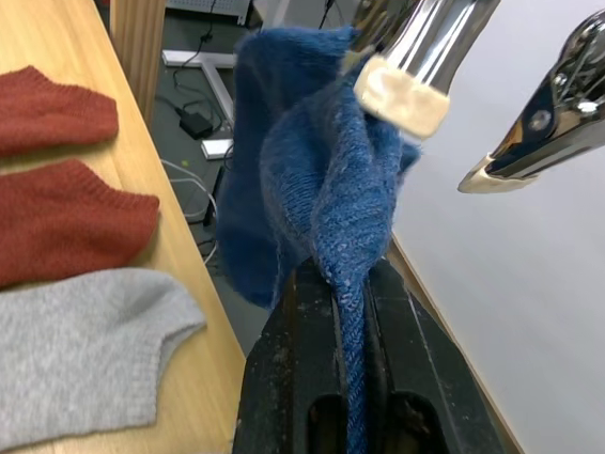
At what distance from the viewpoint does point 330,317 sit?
0.07m

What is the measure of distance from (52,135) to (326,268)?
27.5cm

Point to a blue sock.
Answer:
(328, 171)

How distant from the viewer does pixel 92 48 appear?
0.36 meters

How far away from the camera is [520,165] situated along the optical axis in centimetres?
11.8

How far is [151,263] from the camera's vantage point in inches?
10.21

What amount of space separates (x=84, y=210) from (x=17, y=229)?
3.7cm

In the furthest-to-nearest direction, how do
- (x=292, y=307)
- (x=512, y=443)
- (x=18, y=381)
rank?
(x=512, y=443) > (x=18, y=381) > (x=292, y=307)

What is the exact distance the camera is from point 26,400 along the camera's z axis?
0.19 meters

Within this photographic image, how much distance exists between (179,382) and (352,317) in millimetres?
186

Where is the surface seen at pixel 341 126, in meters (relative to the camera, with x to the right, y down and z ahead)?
(0.009, -0.023, 0.097)

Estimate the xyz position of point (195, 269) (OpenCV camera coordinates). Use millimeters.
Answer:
(-69, 28, 269)

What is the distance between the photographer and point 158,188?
0.971 feet

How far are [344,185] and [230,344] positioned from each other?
0.625 ft

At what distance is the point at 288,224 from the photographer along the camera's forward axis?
0.329ft

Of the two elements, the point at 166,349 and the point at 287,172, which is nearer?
the point at 287,172

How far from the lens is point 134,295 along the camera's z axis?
236 mm

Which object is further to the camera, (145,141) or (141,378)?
(145,141)
